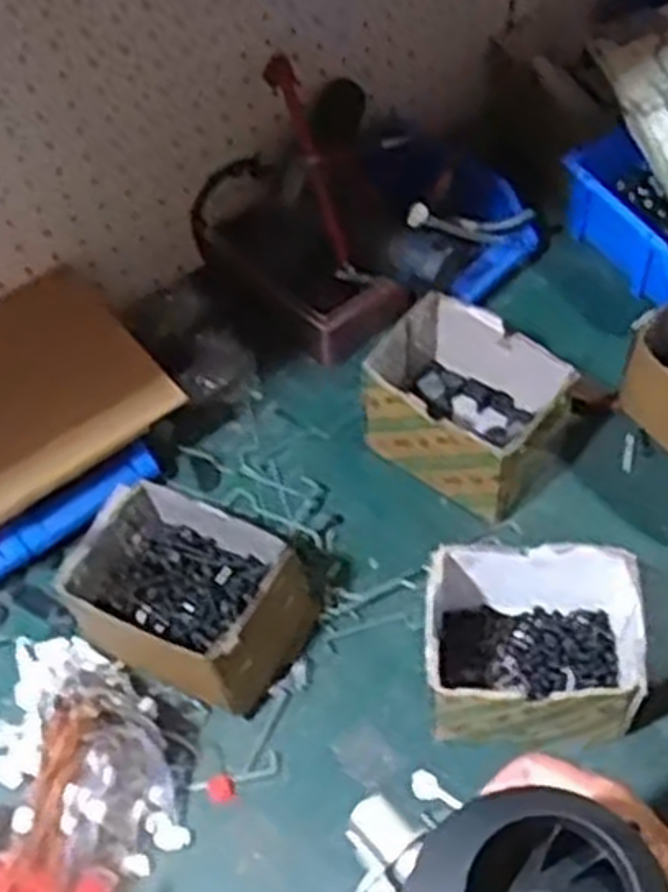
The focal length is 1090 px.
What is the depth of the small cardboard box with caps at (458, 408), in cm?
88.4
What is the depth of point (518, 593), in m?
0.723
